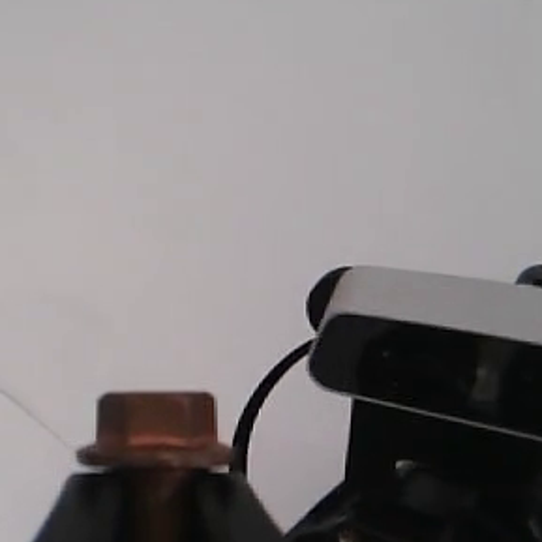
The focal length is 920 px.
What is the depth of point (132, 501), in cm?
10.9
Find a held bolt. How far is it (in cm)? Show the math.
Pixel: (149, 426)
Opposite edges: (96, 430), (216, 430)
Apparent span = 216 − 96 = 120 px
True span ≈ 1.5 cm
Depth = focal length × true span ÷ apparent span = 920 × 1.5 ÷ 120 = 11.5 cm
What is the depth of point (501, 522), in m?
0.19
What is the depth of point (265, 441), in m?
0.69
